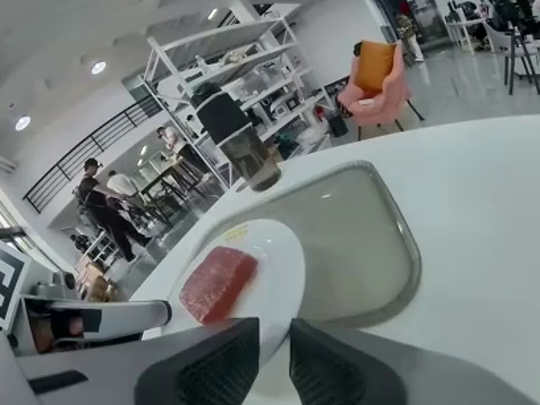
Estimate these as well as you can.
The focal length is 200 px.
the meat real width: 5.9 cm
